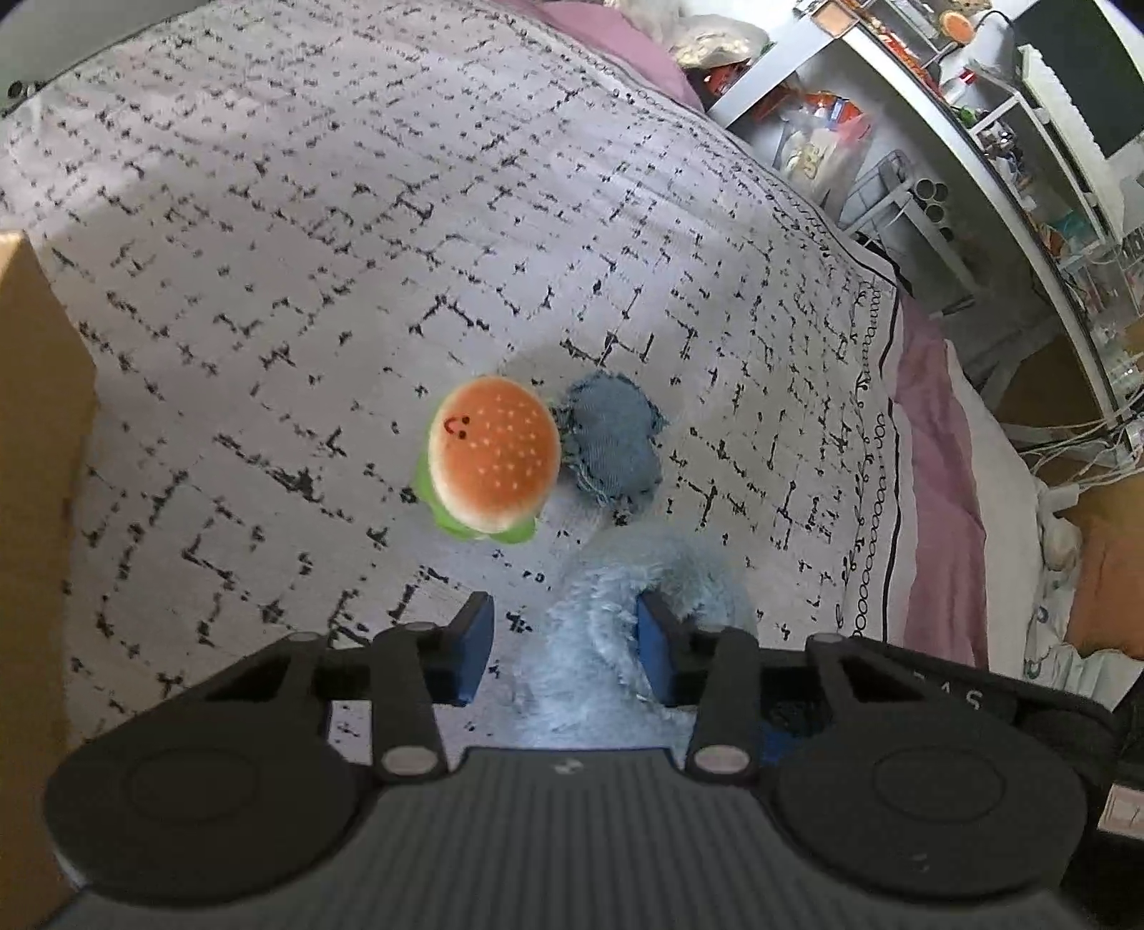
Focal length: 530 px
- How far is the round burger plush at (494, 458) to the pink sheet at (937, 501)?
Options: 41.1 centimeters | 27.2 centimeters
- 41.1 centimeters
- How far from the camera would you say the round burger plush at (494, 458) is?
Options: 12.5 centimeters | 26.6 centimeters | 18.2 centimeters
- 18.2 centimeters
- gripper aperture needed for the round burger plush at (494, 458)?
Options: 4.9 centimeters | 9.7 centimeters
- 4.9 centimeters
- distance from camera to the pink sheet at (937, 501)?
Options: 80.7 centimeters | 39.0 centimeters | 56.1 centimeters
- 39.0 centimeters
